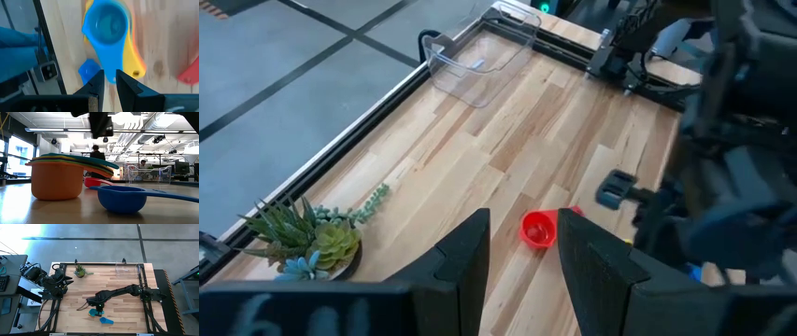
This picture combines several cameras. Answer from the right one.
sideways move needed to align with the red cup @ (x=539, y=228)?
Should be 2.2 in to the right.
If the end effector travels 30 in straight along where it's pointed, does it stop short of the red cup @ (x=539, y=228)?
No.
